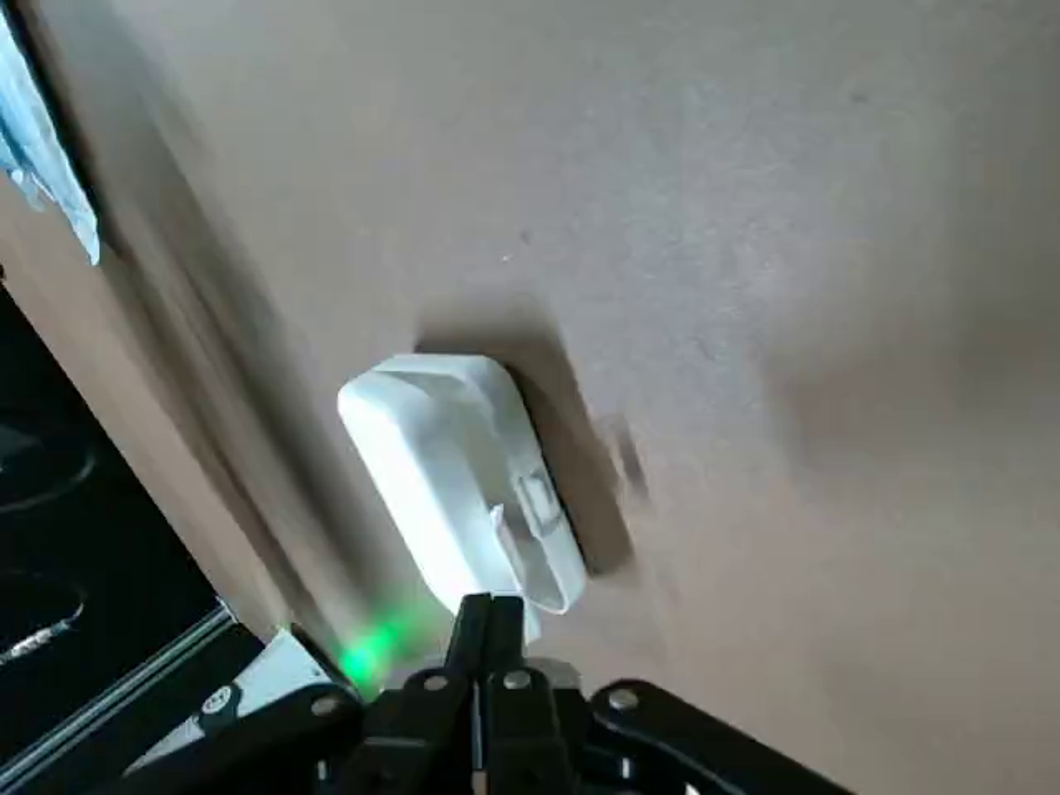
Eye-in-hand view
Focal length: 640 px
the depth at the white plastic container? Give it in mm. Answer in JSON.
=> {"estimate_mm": 206}
